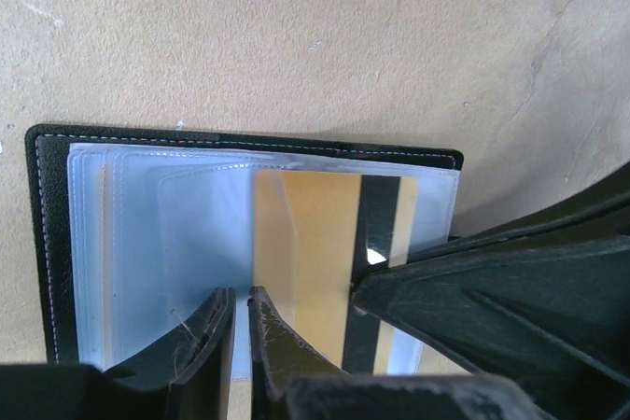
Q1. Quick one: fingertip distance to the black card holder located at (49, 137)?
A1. 8.2cm away.

